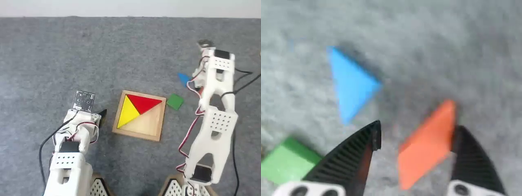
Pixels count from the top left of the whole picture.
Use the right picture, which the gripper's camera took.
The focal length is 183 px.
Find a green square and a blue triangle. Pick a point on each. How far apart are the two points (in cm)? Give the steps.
Green square: at (287, 161), depth ≈ 12.4 cm
Blue triangle: at (353, 86), depth ≈ 10.6 cm
Offset across the image ≈ 6.9 cm
Depth offset = 12.4 - 10.6 = 1.8 cm
Straight-line distance = sqrt(offset across the image^2 + depth offset^2) = sqrt(6.9^2 + 1.8^2) = 7.1 cm
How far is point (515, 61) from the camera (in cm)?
10.7
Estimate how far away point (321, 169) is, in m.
0.083
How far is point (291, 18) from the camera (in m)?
0.102
